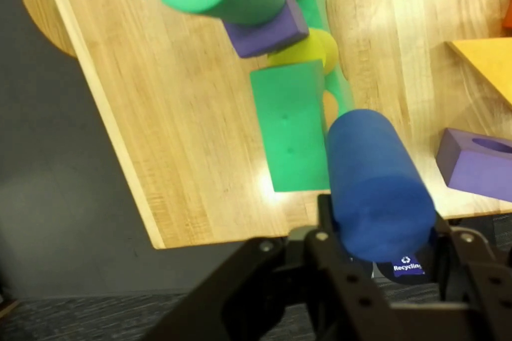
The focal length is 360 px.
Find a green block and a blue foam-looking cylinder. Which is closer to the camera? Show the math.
Green block: pixel (288, 86), depth ≈ 20.1 cm
Blue foam-looking cylinder: pixel (380, 198), depth ≈ 14.3 cm
Depths: 14.3 < 20.1
Closer: blue foam-looking cylinder
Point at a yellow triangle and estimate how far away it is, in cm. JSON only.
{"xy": [504, 57], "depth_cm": 30.6}
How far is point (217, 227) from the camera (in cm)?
47.8
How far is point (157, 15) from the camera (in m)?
0.397
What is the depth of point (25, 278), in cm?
216.7
